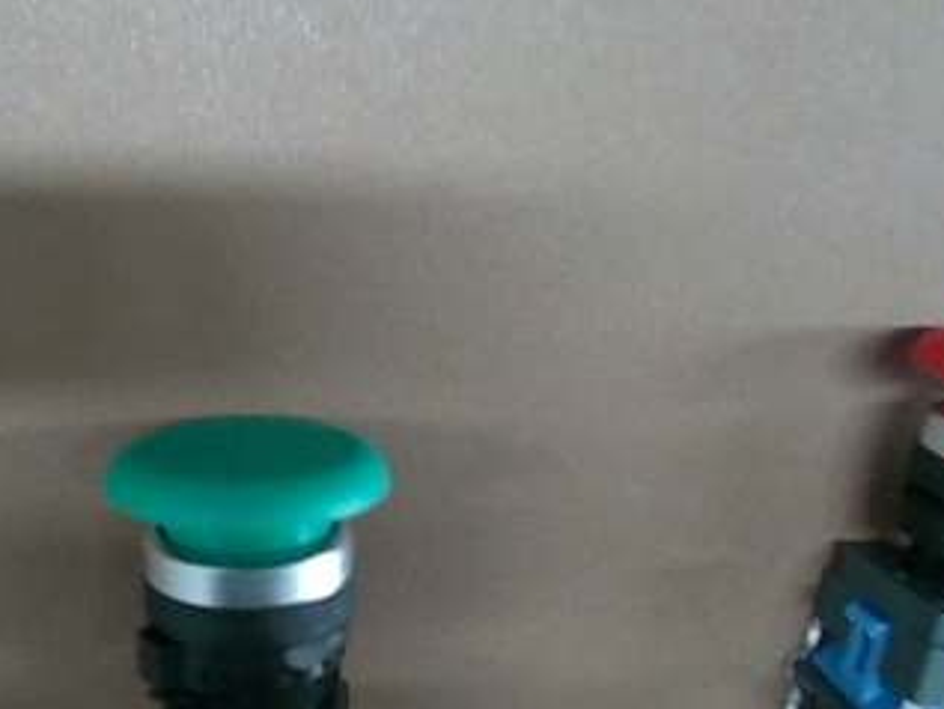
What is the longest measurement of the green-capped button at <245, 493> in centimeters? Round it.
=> 4
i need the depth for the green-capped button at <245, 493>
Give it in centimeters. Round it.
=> 15
